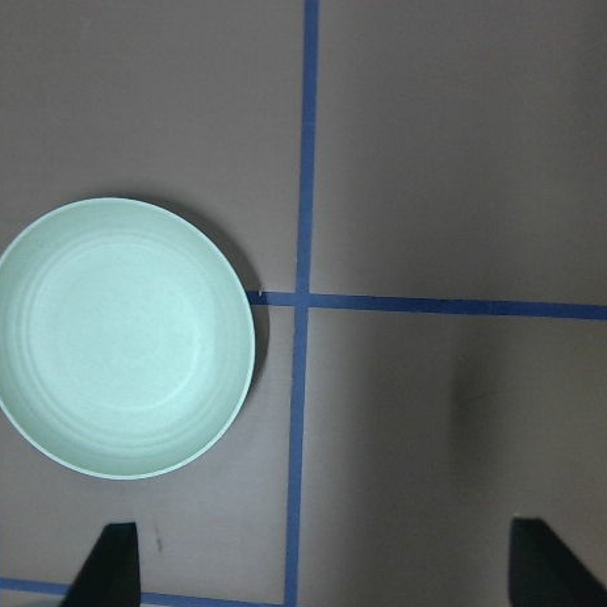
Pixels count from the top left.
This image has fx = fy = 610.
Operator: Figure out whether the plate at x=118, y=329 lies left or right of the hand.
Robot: Left for the plate at x=118, y=329.
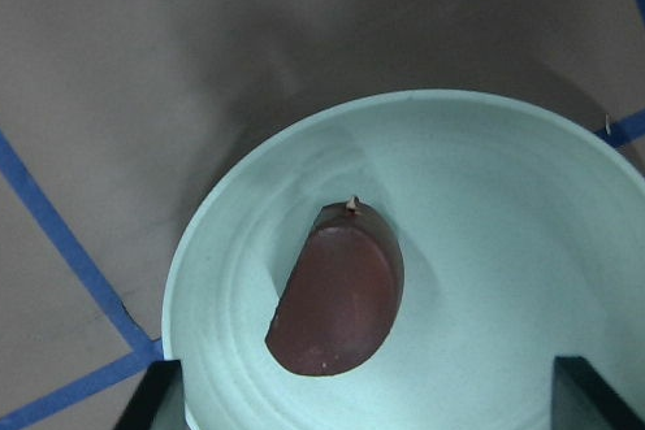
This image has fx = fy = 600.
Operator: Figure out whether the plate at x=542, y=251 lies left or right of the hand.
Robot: Right for the plate at x=542, y=251.
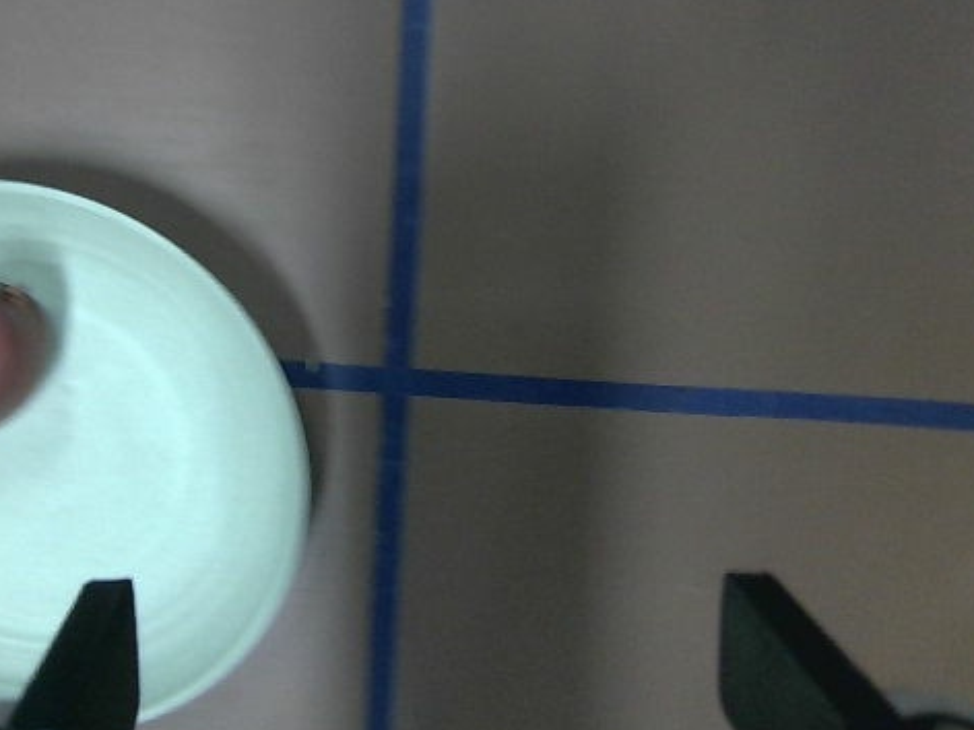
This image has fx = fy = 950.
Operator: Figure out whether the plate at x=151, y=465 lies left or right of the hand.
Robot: Left for the plate at x=151, y=465.
